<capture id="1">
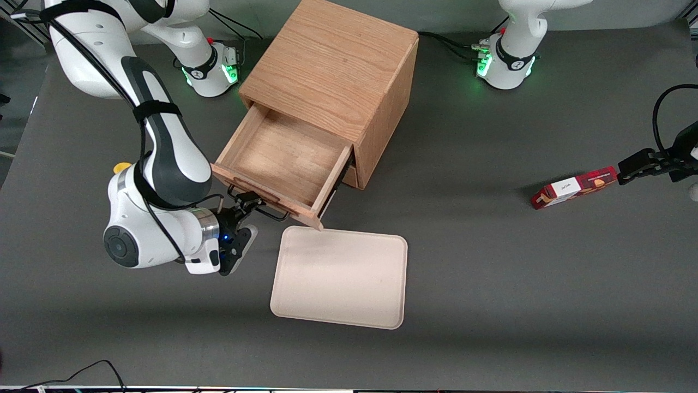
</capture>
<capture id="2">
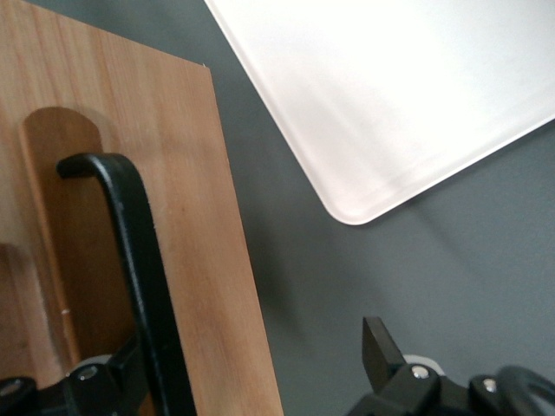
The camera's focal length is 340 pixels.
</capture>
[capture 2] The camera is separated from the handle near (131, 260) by 11.1 cm.
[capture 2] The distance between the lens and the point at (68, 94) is 14.2 cm.
